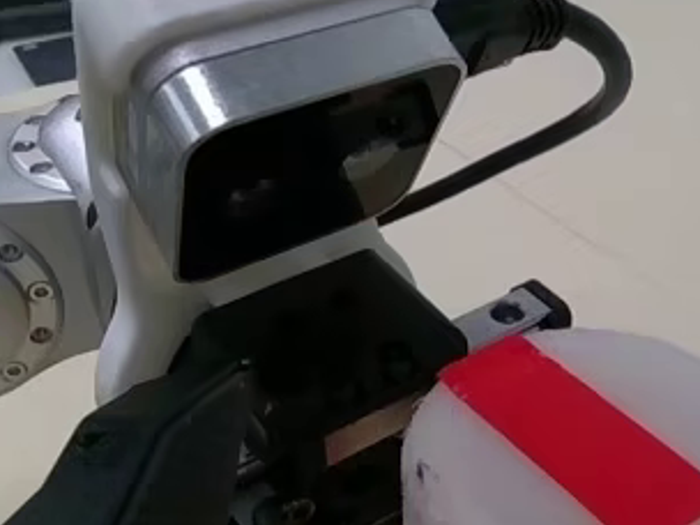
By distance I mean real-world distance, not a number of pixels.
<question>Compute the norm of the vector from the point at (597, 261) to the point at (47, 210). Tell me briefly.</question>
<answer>Roughly 294 mm in a straight line.</answer>
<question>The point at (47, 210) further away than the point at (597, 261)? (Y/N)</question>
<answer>N</answer>
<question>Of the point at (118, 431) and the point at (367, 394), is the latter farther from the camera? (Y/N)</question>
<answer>Y</answer>
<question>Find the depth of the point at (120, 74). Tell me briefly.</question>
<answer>Depth: 121 mm.</answer>
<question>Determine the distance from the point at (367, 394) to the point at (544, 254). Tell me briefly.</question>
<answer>Close to 312 mm.</answer>
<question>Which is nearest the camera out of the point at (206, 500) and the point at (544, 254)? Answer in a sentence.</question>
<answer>That's the point at (206, 500).</answer>
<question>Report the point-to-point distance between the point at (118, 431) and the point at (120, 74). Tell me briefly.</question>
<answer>Best guess: 57 mm.</answer>
